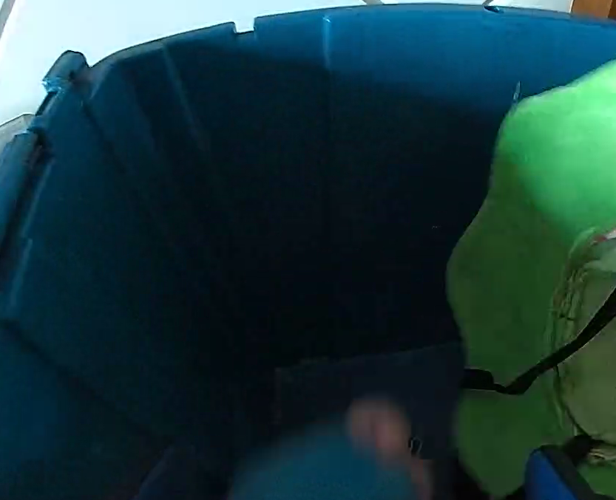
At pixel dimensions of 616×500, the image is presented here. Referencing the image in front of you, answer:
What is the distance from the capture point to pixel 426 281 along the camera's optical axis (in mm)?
278

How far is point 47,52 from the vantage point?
15.71 inches

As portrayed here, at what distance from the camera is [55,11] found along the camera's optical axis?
36.5cm

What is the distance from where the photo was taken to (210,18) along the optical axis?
408mm

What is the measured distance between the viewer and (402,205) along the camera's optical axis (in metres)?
0.237

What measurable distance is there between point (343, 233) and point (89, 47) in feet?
1.194

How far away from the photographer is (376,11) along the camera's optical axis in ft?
0.540

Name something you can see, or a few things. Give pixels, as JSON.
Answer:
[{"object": "deep storage bin", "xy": [175, 235]}]

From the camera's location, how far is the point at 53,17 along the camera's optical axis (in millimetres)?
370

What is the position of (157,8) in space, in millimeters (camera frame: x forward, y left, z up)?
(391, 152, 245)

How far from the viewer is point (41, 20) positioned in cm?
36.8

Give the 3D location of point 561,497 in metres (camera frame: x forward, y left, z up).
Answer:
(0.079, -0.057, -0.054)
